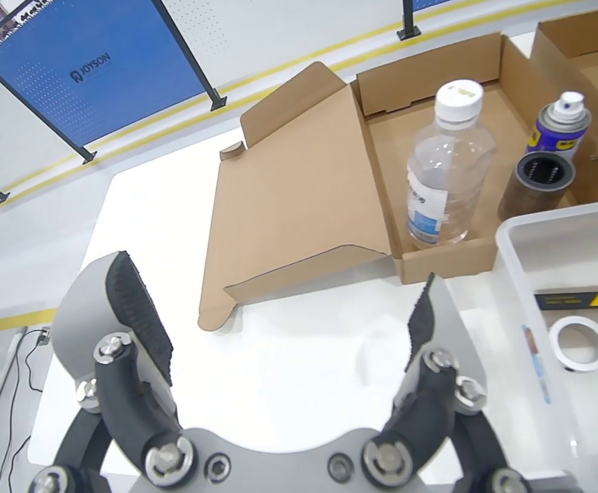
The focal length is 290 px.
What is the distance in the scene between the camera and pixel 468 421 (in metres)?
0.08

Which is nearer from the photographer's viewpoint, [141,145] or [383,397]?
[383,397]

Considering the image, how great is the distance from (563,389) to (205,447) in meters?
0.23

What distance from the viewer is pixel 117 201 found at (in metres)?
0.62

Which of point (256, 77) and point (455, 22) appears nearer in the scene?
point (455, 22)

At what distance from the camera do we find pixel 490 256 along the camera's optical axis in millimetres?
290

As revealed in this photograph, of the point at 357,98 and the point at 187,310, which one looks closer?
the point at 187,310

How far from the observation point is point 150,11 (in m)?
1.88

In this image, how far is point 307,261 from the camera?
0.28 meters

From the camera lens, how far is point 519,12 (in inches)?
72.85

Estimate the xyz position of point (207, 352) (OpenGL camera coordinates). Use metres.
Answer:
(-0.123, -0.142, -0.373)

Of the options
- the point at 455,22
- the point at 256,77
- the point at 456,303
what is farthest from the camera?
the point at 256,77

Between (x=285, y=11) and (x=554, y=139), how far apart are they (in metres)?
2.24

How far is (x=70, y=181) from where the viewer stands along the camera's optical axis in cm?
252.1

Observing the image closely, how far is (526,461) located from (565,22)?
1.786 ft

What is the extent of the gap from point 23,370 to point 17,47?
2.24 m

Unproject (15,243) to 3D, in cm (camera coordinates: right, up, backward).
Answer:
(-245.3, 3.4, -230.7)

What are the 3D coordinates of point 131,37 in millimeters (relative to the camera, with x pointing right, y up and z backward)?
(-1178, 1477, -1999)

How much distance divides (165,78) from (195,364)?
2.57m

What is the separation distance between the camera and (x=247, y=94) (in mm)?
2291

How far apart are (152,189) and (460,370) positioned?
64.8 cm

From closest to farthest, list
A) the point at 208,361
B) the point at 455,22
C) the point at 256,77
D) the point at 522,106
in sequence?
the point at 208,361 < the point at 522,106 < the point at 455,22 < the point at 256,77

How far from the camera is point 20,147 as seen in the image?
101.00 inches
